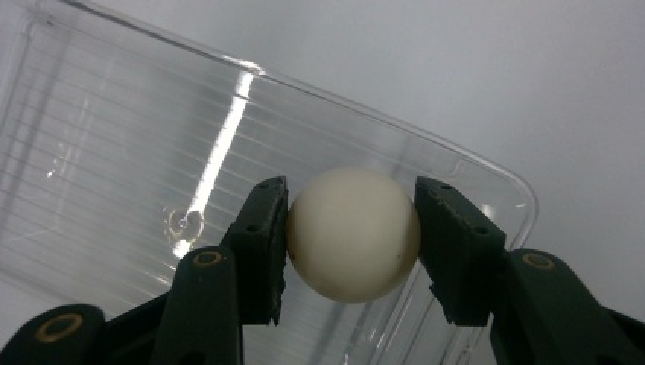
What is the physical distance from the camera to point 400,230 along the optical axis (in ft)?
0.26

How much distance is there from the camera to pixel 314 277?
0.261 feet

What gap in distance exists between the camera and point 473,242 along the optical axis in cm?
6.5

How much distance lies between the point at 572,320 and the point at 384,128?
140mm

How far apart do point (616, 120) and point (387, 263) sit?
0.577ft

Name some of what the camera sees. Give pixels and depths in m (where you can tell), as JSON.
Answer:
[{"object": "cream-white ball", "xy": [353, 233], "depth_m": 0.076}, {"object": "clear plastic box", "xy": [113, 174]}]

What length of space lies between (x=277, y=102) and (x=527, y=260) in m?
0.15

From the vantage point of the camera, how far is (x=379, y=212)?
8.0 cm

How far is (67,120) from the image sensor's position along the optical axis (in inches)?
7.64

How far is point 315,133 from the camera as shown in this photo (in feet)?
0.60

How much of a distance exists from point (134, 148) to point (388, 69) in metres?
0.15

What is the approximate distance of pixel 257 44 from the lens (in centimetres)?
18.3

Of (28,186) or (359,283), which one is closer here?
(359,283)

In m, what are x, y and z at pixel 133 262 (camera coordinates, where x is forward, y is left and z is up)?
(0.197, 0.114, -0.048)

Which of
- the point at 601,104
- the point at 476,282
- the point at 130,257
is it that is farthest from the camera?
the point at 130,257

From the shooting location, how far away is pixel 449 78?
0.18 meters

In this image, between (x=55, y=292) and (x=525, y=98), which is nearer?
(x=525, y=98)

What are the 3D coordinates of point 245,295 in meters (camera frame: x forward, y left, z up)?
(0.075, 0.017, -0.026)
